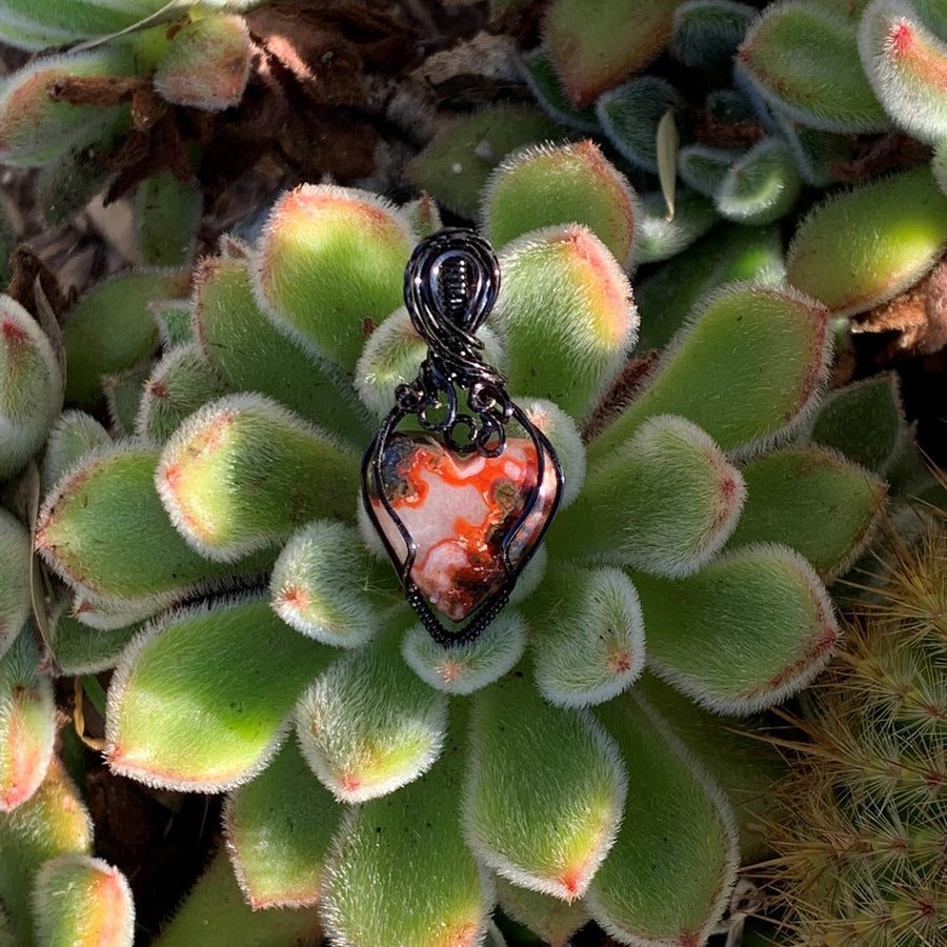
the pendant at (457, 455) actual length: 4.9 cm
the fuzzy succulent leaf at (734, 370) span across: 1.9 cm
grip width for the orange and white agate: 2.1 cm
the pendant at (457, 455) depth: 21.2 cm
